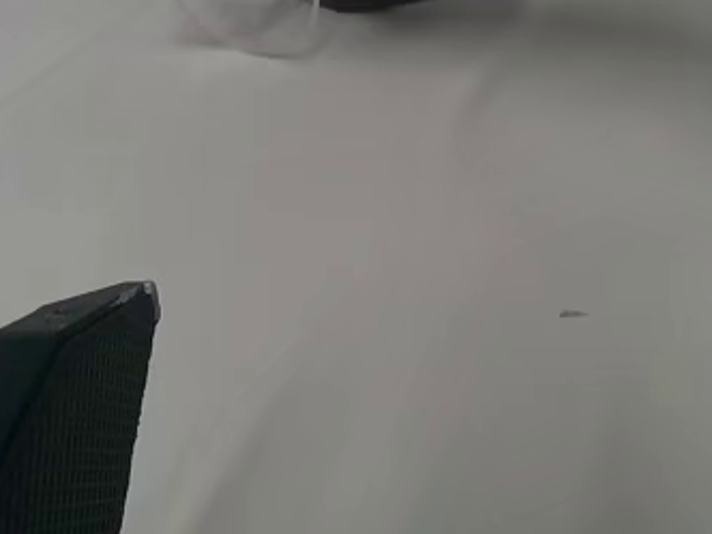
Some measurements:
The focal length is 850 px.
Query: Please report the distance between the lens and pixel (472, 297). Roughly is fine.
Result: 0.22 meters
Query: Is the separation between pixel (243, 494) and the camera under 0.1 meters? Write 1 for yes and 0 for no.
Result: 0
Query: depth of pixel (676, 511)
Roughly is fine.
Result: 0.17 meters
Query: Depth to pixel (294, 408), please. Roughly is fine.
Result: 0.20 meters
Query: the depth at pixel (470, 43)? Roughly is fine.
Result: 0.32 meters
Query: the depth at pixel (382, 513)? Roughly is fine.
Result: 0.17 meters
